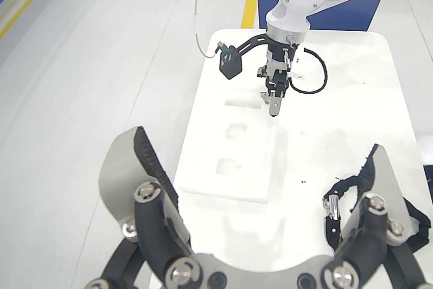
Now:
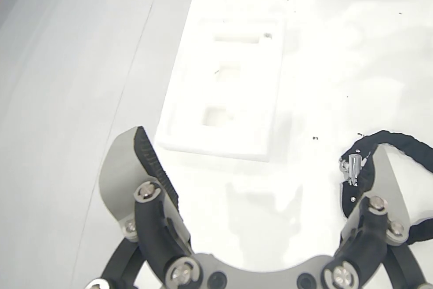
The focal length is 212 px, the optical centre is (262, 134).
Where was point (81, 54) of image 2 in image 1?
[84, 95]
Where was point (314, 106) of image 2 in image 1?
[302, 156]
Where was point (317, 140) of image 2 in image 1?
[304, 184]
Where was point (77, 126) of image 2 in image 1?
[76, 164]
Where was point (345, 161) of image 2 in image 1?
[327, 200]
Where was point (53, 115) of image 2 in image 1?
[52, 153]
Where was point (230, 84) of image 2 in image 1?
[237, 139]
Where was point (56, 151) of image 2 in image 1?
[53, 188]
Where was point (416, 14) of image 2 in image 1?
[376, 84]
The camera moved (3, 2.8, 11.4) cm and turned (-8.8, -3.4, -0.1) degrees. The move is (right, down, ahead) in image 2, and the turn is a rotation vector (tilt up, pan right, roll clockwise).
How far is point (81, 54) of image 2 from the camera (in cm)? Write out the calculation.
In image 1: (84, 95)
Lens distortion: too large to triangulate
Depth ≈ 129.8 cm
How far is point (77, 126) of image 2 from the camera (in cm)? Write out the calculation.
In image 1: (76, 164)
Lens distortion: too large to triangulate
Depth ≈ 114.4 cm
